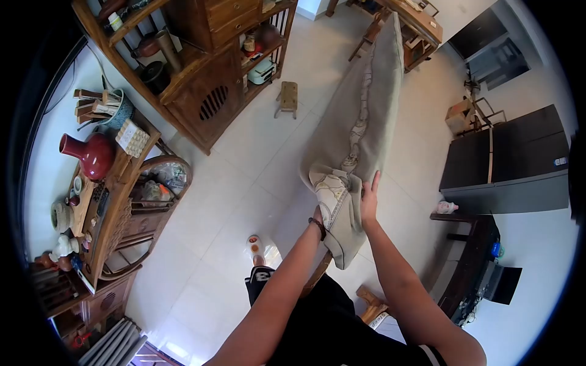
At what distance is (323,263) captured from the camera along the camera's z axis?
0.539 meters

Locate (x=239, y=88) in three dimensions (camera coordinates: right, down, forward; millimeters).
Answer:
(-370, -576, 1059)

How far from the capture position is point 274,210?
140.1 centimetres

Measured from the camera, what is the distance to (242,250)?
1.305m

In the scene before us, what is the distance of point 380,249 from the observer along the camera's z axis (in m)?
0.429

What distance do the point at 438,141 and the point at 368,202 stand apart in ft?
6.317

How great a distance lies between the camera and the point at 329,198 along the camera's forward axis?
544 mm

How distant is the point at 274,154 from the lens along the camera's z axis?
1.483m

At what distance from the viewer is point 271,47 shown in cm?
102.7

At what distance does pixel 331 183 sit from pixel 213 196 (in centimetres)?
108.2

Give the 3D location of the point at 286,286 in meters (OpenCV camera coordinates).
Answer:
(-0.024, 0.232, 0.355)

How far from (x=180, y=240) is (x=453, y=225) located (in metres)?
2.687

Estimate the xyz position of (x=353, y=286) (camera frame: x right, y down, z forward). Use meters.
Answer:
(0.517, 0.988, 1.467)

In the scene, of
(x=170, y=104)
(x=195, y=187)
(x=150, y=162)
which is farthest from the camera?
(x=195, y=187)

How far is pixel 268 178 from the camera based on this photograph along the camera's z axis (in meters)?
1.451

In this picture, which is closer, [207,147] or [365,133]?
[365,133]

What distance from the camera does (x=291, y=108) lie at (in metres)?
1.300

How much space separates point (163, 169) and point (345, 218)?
1.245 metres

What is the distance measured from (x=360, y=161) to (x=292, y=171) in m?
0.846

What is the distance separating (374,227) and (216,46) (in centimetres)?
90.1

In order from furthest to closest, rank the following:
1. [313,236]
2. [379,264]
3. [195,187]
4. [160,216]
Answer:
[195,187]
[160,216]
[313,236]
[379,264]

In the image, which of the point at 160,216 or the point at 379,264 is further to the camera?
the point at 160,216

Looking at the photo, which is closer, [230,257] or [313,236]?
[313,236]
